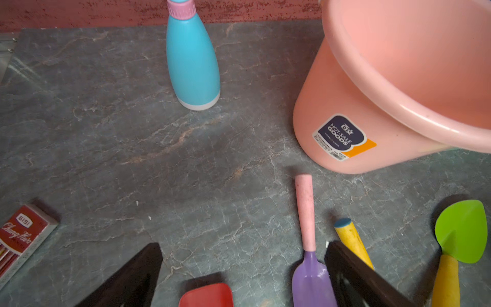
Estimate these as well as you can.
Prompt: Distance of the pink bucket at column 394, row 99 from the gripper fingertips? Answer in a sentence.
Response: Measured from the fingertips, the pink bucket is 14.3 cm away.

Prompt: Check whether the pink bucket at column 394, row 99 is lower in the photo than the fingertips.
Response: No.

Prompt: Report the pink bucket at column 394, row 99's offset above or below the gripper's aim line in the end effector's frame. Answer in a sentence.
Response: In the gripper's own frame, the vertical correction needed to align with the pink bucket at column 394, row 99 is 6.3 cm up.

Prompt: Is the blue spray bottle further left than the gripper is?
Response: Yes

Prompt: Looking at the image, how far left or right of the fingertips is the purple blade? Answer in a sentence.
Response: Compared with the fingertips, the purple blade sits off to the side by 9.3 cm to the right.

